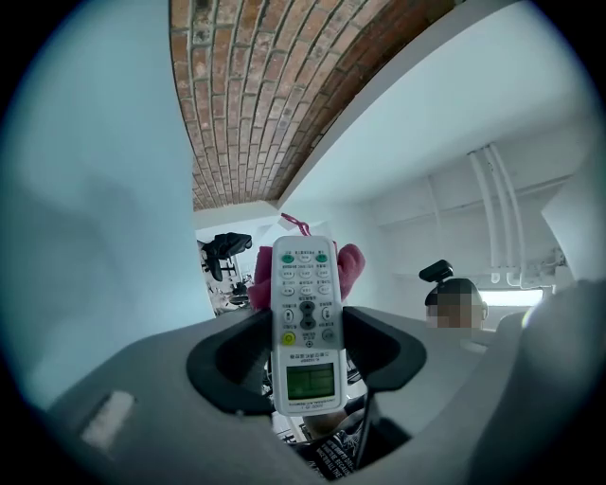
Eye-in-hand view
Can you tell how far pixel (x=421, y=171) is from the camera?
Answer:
Around 1246 mm
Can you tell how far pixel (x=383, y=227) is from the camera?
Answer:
Around 2557 mm
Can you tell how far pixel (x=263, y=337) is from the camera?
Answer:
Around 72 mm
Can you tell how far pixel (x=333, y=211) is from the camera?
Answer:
Around 2023 mm
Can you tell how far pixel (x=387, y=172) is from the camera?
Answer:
Around 1170 mm
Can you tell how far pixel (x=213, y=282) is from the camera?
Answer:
Around 2901 mm
